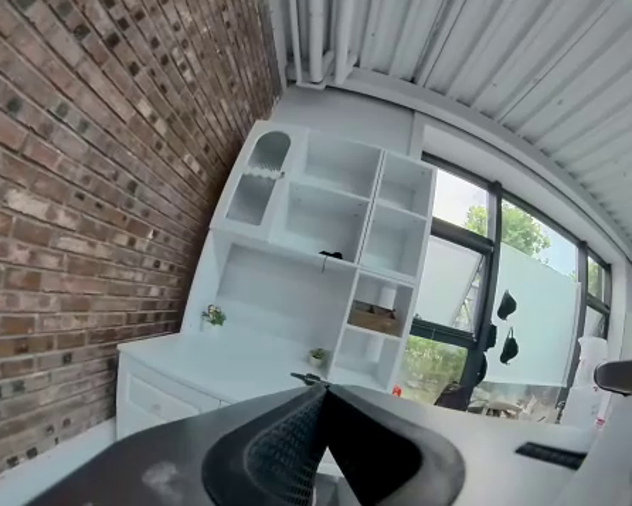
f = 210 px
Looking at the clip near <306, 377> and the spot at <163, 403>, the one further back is the clip near <306, 377>.
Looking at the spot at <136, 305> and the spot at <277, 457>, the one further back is the spot at <136, 305>.
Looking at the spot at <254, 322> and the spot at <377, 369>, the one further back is the spot at <254, 322>.
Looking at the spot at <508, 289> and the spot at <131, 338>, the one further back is the spot at <508, 289>.
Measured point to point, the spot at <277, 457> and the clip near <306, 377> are 77 cm apart.
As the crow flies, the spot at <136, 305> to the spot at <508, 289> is 258 cm.
